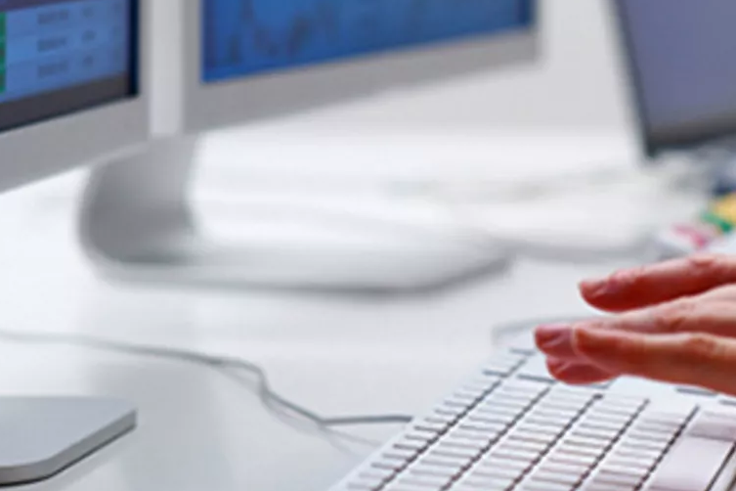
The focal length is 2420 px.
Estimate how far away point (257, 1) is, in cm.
109.0
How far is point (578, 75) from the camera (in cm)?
202.6
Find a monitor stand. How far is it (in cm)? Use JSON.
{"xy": [182, 252], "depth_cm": 114.5}
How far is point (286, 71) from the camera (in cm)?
110.9
